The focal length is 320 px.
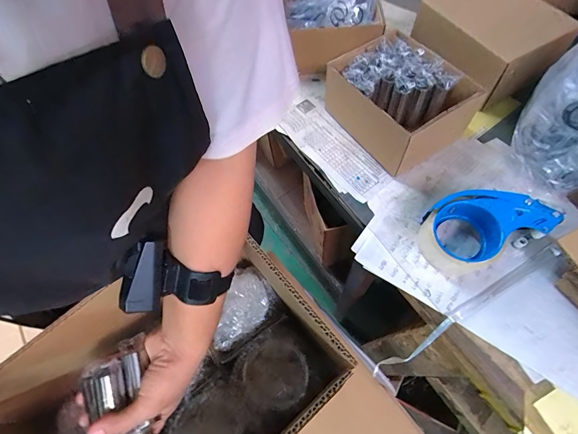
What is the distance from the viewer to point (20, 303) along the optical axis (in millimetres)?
228

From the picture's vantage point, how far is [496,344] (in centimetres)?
37.9

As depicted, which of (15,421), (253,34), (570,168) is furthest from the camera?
(570,168)

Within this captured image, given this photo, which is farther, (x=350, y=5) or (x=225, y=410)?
(x=350, y=5)

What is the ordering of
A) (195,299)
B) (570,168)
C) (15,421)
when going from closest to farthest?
(195,299)
(15,421)
(570,168)

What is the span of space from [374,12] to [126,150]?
1.795 ft

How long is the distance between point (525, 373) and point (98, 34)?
0.50 meters

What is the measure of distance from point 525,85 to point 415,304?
366mm

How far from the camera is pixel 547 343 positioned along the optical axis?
0.37 meters

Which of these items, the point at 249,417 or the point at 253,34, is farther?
the point at 249,417

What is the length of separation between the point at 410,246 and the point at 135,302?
0.35m

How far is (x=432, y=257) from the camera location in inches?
16.76

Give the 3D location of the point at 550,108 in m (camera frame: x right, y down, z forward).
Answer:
(0.353, -0.146, 0.426)

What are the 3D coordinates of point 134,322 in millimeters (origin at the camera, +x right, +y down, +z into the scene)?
(-194, 132, 394)

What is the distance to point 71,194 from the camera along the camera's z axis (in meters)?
0.18

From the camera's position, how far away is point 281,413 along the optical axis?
380mm

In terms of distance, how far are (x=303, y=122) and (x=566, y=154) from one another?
14.81 inches

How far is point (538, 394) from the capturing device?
1.174ft

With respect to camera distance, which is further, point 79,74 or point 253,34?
point 253,34

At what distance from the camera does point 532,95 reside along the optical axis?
0.44 metres

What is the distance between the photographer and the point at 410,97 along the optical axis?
48.2cm

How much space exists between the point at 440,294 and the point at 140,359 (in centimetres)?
36.8

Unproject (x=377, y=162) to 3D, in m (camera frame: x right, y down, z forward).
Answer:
(0.139, -0.086, 0.498)
